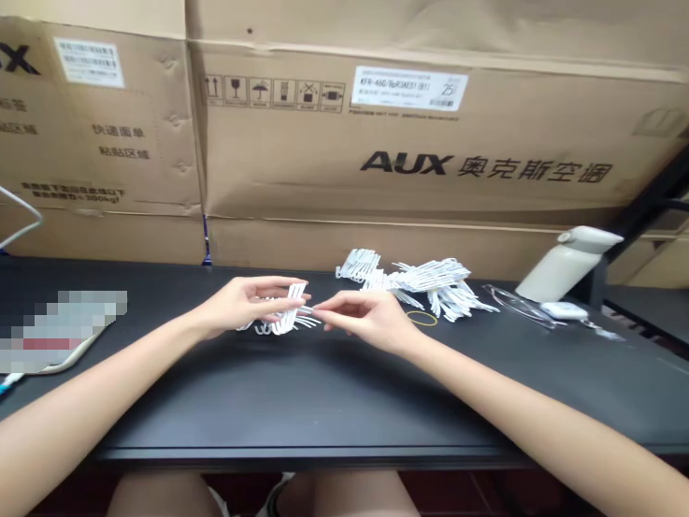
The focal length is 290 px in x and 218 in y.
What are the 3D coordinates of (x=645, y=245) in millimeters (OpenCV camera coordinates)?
(592, -28, 705)

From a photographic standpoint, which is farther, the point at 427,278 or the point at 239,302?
the point at 427,278

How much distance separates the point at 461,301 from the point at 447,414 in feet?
0.76

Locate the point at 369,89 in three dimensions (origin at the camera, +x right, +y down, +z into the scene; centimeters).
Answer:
(2.7, -28.1, 41.9)

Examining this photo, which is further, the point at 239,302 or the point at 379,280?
the point at 379,280

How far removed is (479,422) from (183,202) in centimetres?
54.0

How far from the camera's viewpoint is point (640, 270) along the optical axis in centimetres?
74.3

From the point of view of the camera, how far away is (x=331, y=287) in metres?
0.56

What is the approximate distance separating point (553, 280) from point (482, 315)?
0.18 meters

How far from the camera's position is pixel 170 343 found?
237 millimetres

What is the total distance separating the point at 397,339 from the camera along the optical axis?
0.29 metres

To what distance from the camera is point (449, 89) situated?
1.445 ft

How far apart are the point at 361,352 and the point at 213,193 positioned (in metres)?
0.38

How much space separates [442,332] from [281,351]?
0.801ft

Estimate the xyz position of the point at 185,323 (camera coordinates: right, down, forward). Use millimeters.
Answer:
(-150, 81, 252)

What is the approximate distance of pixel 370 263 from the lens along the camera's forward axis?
541mm

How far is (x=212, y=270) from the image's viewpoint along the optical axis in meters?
0.53

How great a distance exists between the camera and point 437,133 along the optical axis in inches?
18.24

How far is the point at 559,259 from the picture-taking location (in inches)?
22.55

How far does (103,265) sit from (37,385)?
0.34 m
